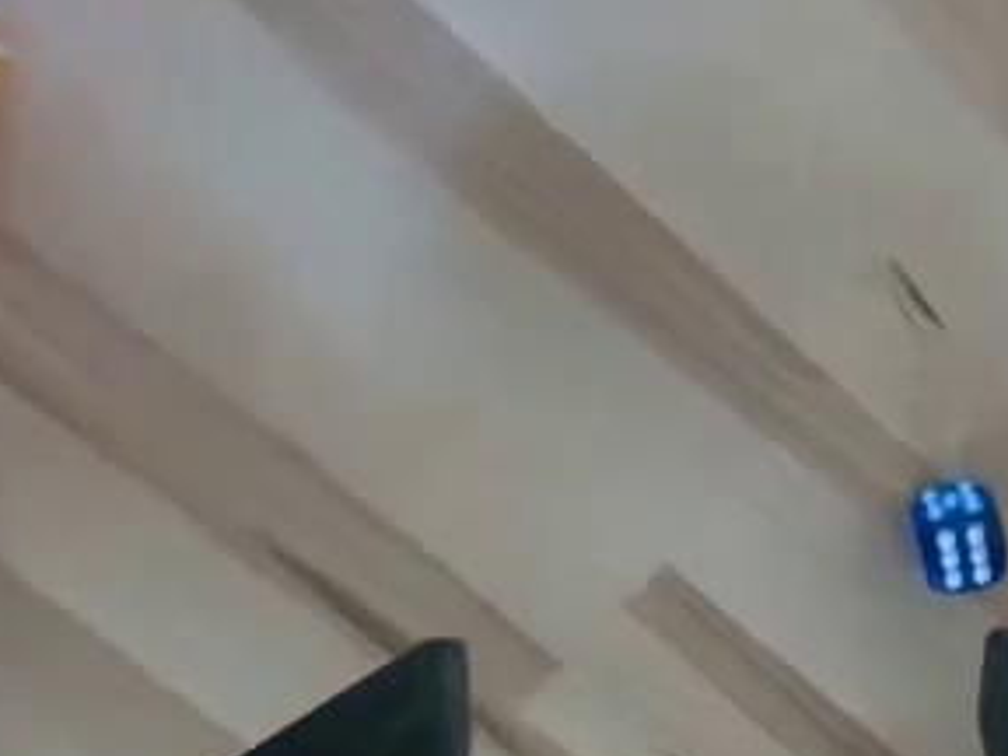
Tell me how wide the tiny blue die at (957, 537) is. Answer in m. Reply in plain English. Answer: A gripper closing on the tiny blue die at (957, 537) needs an opening of about 0.014 m.
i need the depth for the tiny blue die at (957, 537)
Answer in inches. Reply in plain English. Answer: The range from the camera to the tiny blue die at (957, 537) is 7.5 in.
